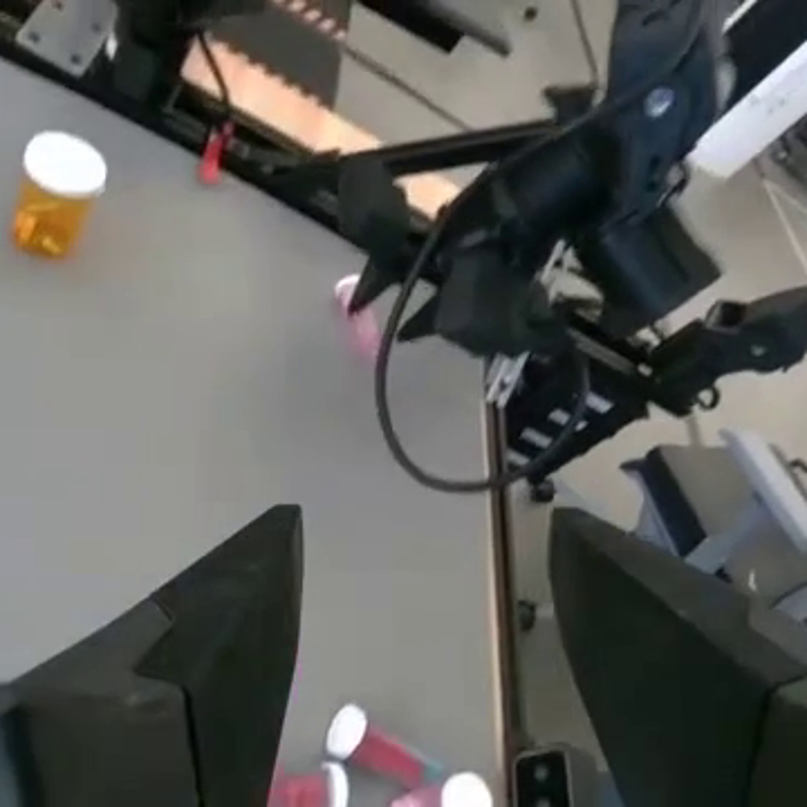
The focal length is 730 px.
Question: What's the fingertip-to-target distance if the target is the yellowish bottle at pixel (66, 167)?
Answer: 40 centimeters

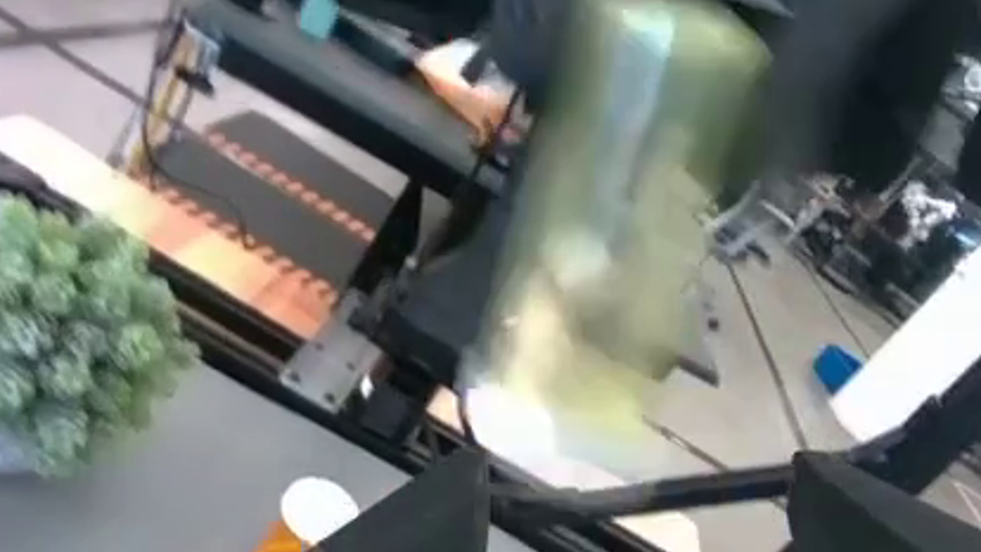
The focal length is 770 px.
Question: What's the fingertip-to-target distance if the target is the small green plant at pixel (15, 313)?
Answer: 36 centimeters

